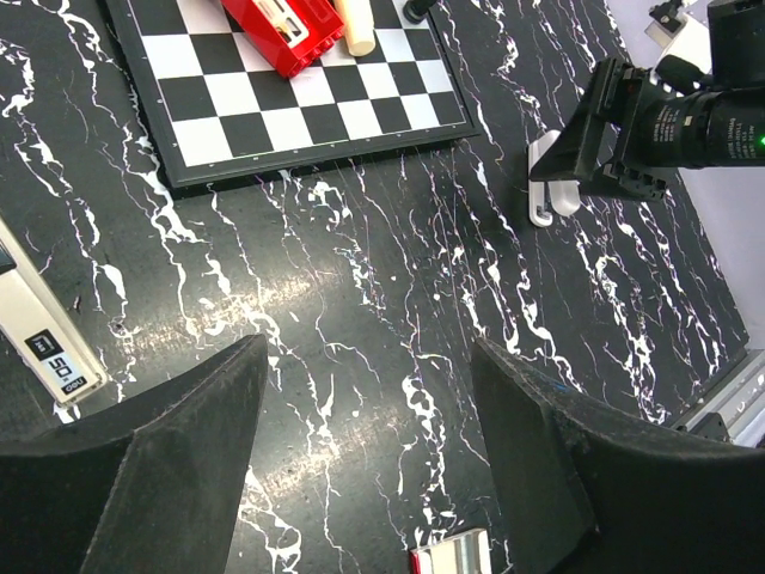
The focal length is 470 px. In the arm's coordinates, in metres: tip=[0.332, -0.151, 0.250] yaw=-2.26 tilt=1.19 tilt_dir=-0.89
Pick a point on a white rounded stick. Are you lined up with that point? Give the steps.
White rounded stick: at (362, 42)
Spot straight below the gripper: (226, 385)
Offset right in the picture ≈ 0.082 m
Offset up in the picture ≈ 0.303 m
Picture right, in the arm's axes = (cos(yaw), sin(yaw)) = (cos(-2.26), sin(-2.26)) = (-0.636, -0.772)
Picture up, in the arm's axes = (-sin(yaw), cos(yaw)) = (0.772, -0.636)
Move = offset right × picture right + offset up × picture up = 0.082 × (-0.636, -0.772) + 0.303 × (0.772, -0.636) = (0.182, -0.256) m
Target = tip + move = (0.332, -0.151) + (0.182, -0.256) = (0.514, -0.407) m
Distance to move = √(0.182² + (-0.256)²) = 0.314 m
Lined up (within 0.02 m)? 0.314 ≥ 0.02, so no
